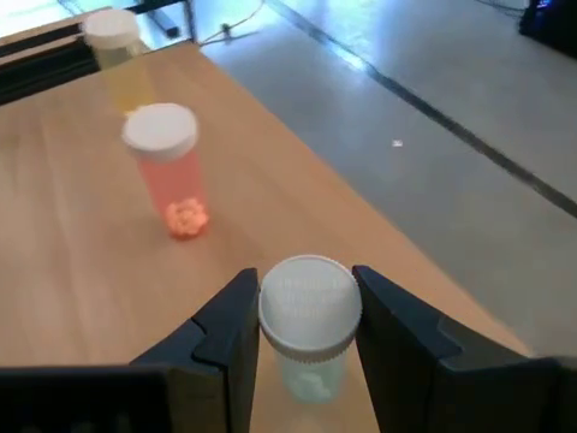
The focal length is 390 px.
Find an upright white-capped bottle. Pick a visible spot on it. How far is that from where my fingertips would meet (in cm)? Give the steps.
Where the fingertips would meet: at (309, 282), depth: about 10.9 cm
Upright white-capped bottle: at (309, 322), depth: about 9.2 cm
Forward = object depth - fingertip depth = 9.2 - 10.9 = -1.7 cm
Right of the fingertips: about -0.2 cm
Down from the fingertips: about 0.7 cm
Total distance = sqrt(forward^2 + right^2 + down^2) = sqrt((-1.7)^2 + (-0.2)^2 + 0.7^2) = 1.8 cm
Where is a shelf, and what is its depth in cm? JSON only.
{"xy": [23, 241], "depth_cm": 18.6}
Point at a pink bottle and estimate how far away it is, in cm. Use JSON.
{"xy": [167, 168], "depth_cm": 14.9}
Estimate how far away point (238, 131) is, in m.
0.233
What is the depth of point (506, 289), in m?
1.274
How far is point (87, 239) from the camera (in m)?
0.187
